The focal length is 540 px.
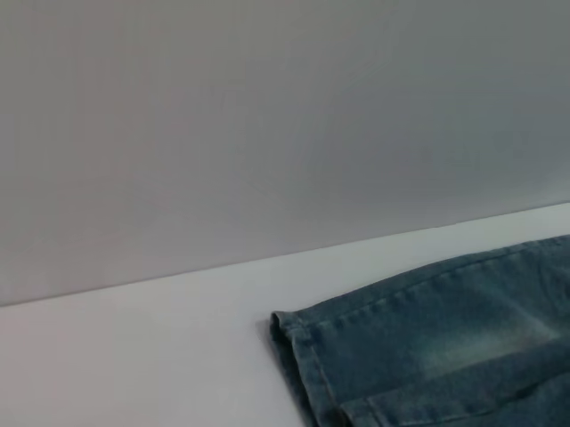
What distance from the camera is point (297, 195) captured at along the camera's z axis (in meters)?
0.38

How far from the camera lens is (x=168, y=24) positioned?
10.25 inches

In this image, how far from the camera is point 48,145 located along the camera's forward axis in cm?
28.0

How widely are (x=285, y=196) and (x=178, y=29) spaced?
14.5cm

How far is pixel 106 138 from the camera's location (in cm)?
28.9

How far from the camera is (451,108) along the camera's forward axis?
37.9 centimetres

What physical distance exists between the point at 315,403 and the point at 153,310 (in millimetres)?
120

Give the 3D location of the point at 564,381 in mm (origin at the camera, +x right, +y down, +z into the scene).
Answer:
(182, 105, 348)

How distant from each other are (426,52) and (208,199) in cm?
16.3

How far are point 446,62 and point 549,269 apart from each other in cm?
21.5

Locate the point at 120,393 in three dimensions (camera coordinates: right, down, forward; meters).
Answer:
(-0.089, 0.100, 0.308)

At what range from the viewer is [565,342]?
39.1 cm

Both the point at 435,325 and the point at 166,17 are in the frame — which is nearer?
the point at 166,17

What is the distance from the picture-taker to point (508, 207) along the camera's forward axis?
51.0 cm

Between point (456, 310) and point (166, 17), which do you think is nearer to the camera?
point (166, 17)

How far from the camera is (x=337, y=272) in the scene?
415mm

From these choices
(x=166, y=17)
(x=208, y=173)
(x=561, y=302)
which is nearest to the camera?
(x=166, y=17)
